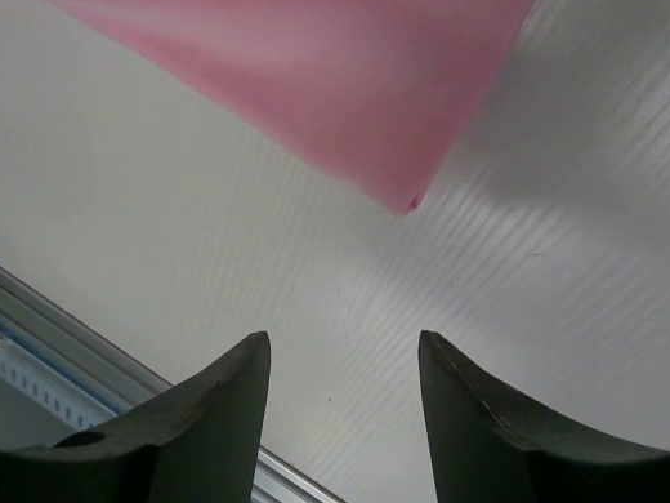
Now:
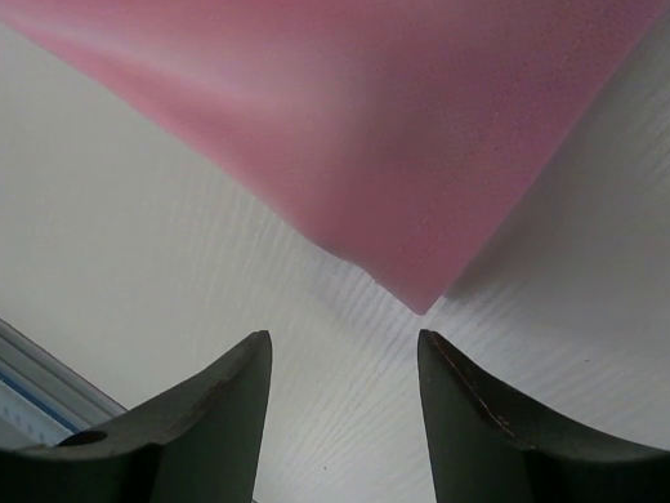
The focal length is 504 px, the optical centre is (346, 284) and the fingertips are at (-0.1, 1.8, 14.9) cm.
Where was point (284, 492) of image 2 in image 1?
[294, 433]
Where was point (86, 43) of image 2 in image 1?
[135, 23]
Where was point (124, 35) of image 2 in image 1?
[166, 14]
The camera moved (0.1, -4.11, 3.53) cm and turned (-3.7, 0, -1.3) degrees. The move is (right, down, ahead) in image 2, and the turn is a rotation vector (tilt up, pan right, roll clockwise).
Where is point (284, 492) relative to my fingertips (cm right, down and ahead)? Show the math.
Same point in image 1: (294, 433)
Lens distortion: small
With the camera's turn undone = (294, 433) rotated by (3.7, 0, 1.3) degrees = (292, 397)
Disparity in y = 397 - 492 = -95 px
Pixels from centre = 397 - 284 = 113 px
Depth = (focal length * move down - pixels from centre * move ahead) / disparity = (504 * (-4.11) - 113 * 3.53) / (-95) = (-2071.44 - 398.89) / (-95) = -2470.33 / (-95) = 26.0 cm
Right of the camera = (x - centre x) * depth / focal length = (284 - 346) * 26.0 / 504 = -3.2 cm
Down from the camera = (y - centre y) * depth / focal length = (492 - 284) * 26.0 / 504 = 10.7 cm
Offset = (right, down, depth) - fingertips = (-3.2, 10.7, 26.0) - (-0.1, 1.8, 14.9) = (-3.1, 8.9, 11.1) cm
Between the fingers? no
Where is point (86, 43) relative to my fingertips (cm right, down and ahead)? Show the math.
Same point in image 1: (135, 23)
Lens distortion: small
With the camera's turn undone = (135, 23) rotated by (3.7, 0, 1.3) degrees = (134, -25)
Disparity in y = -25 - 43 = -68 px
Pixels from centre = -25 - 284 = -309 px
Depth = (focal length * move down - pixels from centre * move ahead) / disparity = (504 * (-4.11) - (-309) * 3.53) / (-68) = (-2071.44 - (-1090.77)) / (-68) = -980.67 / (-68) = 14.4 cm
Right of the camera = (x - centre x) * depth / focal length = (86 - 346) * 14.4 / 504 = -7.4 cm
Down from the camera = (y - centre y) * depth / focal length = (43 - 284) * 14.4 / 504 = -6.9 cm
Offset = (right, down, depth) - fingertips = (-7.4, -6.9, 14.4) - (-0.1, 1.8, 14.9) = (-7.3, -8.7, -0.5) cm
Between the fingers? no
